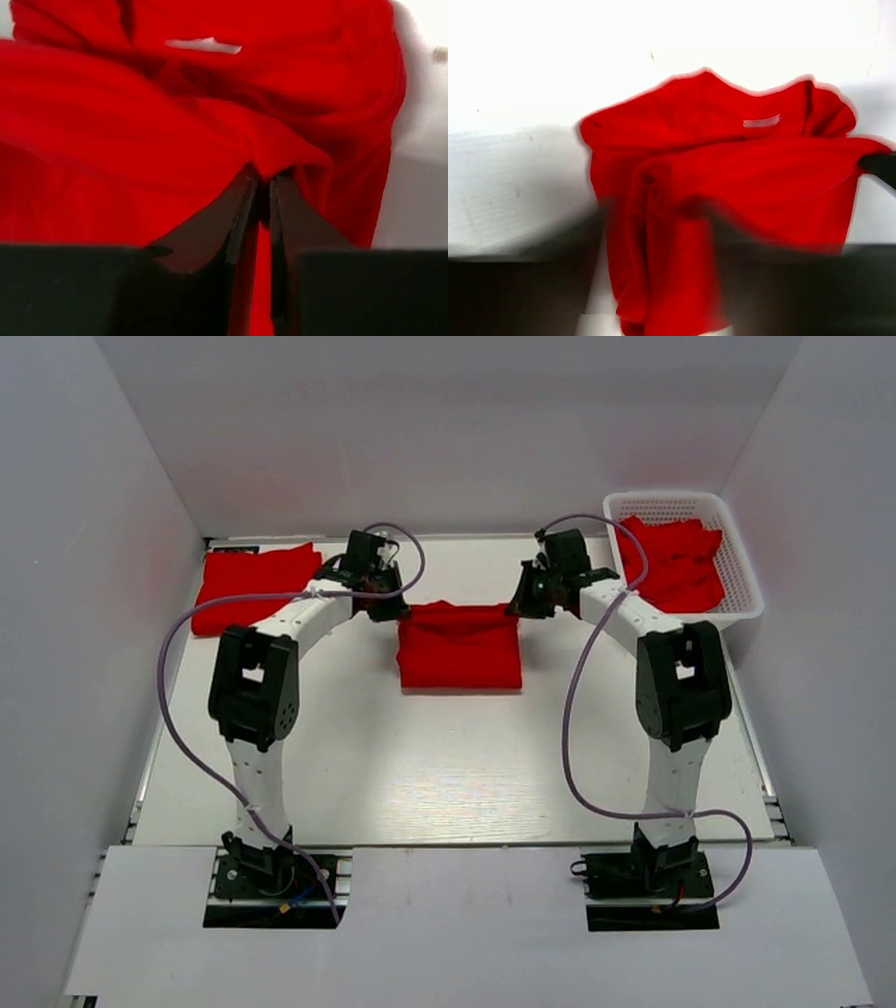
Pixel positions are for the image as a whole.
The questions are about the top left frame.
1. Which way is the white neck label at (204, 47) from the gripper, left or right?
Left
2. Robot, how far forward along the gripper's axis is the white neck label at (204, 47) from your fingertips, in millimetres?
~88 millimetres
